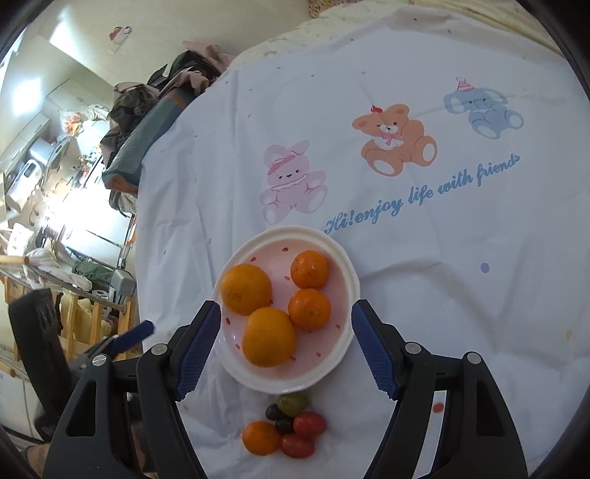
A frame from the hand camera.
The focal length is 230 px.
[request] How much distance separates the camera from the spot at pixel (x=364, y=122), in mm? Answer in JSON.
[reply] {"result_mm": 293}
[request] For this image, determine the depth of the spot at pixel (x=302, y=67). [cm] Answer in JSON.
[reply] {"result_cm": 45.9}
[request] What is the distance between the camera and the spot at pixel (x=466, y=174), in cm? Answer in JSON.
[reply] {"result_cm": 18.8}
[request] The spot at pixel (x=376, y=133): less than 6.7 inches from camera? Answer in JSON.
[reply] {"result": false}
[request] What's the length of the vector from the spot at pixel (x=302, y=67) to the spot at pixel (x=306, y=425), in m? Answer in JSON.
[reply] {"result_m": 0.704}
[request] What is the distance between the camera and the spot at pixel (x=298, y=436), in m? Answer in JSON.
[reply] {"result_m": 0.172}
